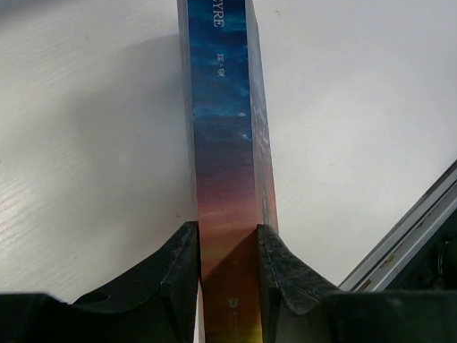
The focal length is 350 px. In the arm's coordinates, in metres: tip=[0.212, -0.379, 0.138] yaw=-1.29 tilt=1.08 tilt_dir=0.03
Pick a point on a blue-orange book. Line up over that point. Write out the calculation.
Blue-orange book: at (223, 107)
Spot straight below the gripper: (229, 230)
Gap right in the image: about -0.009 m
Gap up in the image: about 0.047 m
Image right, in the arm's axes = (cos(yaw), sin(yaw)) = (cos(-1.29), sin(-1.29)) = (0.277, -0.961)
Image up, in the arm's axes = (-sin(yaw), cos(yaw)) = (0.961, 0.277)
Move = gap right * image right + gap up * image up = -0.009 * (0.277, -0.961) + 0.047 * (0.961, 0.277) = (0.043, 0.022) m
Goal = tip + move = (0.212, -0.379) + (0.043, 0.022) = (0.255, -0.357) m
Distance to move = sqrt(0.043^2 + 0.022^2) = 0.048 m
Lined up before moving (within 0.02 m)? 0.048 >= 0.02, so no
